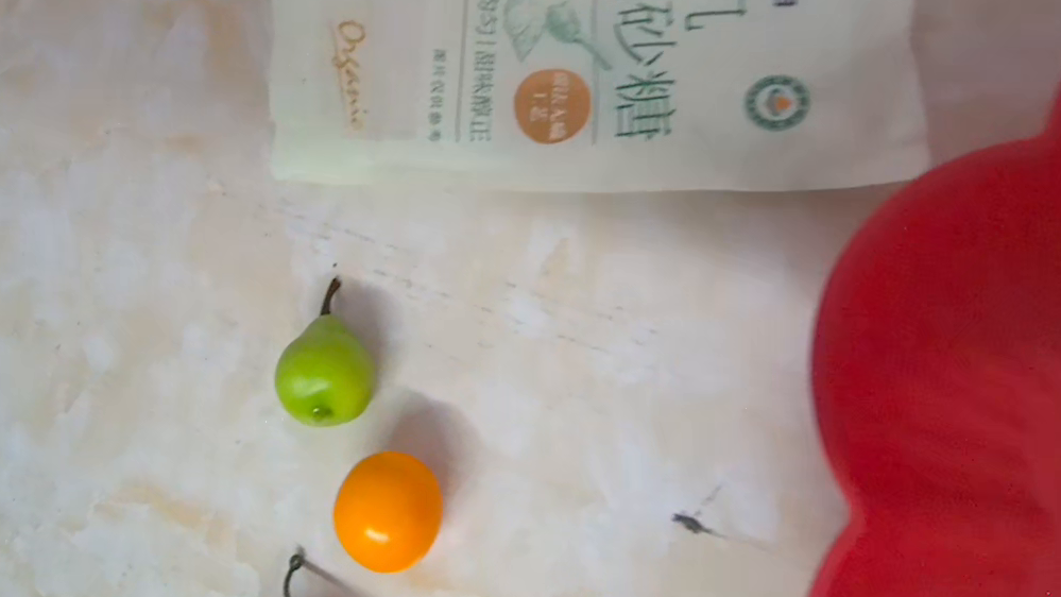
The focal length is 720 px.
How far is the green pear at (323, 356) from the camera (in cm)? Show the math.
Actual size: about 2.9 cm
Edges: (275, 376), (361, 342)
Apparent size = sqrt((361 - 275)^2 + (376 - 342)^2) = 92 px
Depth = focal length * actual size / apparent size = 720 * 2.9 / 92 = 22.7 cm
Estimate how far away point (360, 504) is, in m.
0.212
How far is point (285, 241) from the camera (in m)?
0.270
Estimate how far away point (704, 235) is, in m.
0.221
